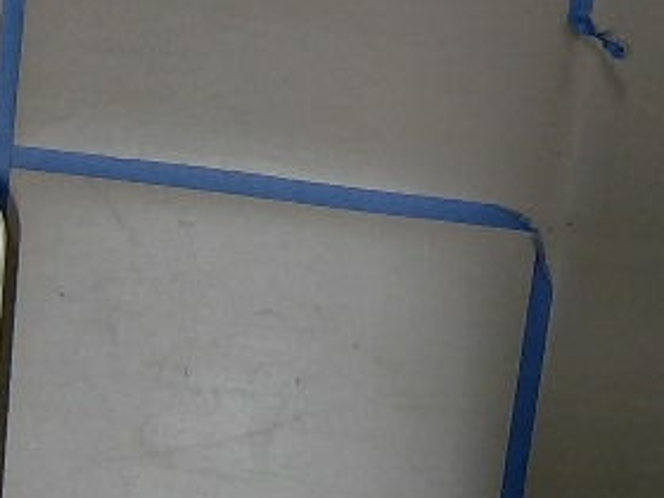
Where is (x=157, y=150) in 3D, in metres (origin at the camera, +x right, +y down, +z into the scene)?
(-0.075, -0.042, 0.486)

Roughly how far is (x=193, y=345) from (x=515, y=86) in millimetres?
181

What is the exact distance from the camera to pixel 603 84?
46.2 cm

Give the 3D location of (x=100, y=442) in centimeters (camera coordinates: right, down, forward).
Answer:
(-10.2, 8.6, 50.2)

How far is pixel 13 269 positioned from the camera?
0.499 meters

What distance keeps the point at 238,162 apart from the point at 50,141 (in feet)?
0.267

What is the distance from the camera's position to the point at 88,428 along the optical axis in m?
0.502

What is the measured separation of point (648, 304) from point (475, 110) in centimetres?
11.3

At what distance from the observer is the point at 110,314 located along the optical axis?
19.52 inches

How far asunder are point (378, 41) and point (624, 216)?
130 mm

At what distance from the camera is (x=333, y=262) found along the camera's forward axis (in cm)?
48.2

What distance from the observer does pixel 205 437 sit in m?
0.496

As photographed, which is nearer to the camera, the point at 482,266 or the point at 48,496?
the point at 482,266

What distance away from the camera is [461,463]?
0.485 meters

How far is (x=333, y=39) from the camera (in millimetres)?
473

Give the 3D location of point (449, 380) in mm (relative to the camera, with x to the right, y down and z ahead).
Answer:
(52, 58, 482)

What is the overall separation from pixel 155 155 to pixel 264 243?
6.0 centimetres

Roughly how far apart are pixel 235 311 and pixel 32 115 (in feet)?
0.398

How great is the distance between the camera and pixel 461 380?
0.481 metres
